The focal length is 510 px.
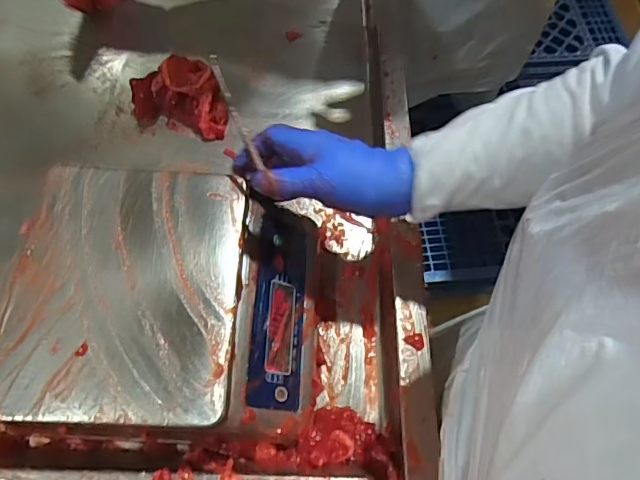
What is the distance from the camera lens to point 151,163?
2.042 ft

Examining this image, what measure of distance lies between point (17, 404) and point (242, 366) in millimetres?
174

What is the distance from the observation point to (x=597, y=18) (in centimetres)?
154.6

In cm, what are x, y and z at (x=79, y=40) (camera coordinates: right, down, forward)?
(-33.3, -27.6, 69.4)

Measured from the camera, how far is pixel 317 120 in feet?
2.164

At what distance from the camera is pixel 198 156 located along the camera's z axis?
62.3 cm

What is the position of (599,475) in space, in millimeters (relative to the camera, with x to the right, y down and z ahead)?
(99, 84, 180)

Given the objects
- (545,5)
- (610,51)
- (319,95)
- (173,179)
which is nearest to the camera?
(610,51)

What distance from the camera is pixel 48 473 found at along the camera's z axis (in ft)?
1.407

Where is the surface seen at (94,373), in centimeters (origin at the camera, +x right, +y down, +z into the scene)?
(-17.8, 10.6, 39.9)

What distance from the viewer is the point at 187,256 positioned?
0.443m

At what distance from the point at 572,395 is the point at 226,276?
29.7 centimetres

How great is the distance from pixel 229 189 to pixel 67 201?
145mm

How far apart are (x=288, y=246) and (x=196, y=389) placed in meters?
0.176

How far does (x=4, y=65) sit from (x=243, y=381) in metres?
0.551

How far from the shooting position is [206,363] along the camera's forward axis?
406 mm

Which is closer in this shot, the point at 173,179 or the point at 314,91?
the point at 173,179

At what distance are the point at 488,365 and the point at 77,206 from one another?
370 mm

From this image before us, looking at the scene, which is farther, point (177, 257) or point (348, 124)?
point (348, 124)

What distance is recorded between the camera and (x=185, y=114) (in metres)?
0.633

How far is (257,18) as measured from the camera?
0.727 metres

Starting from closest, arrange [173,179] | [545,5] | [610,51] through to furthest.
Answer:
[610,51]
[173,179]
[545,5]

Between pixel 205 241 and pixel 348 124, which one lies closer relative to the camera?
pixel 205 241
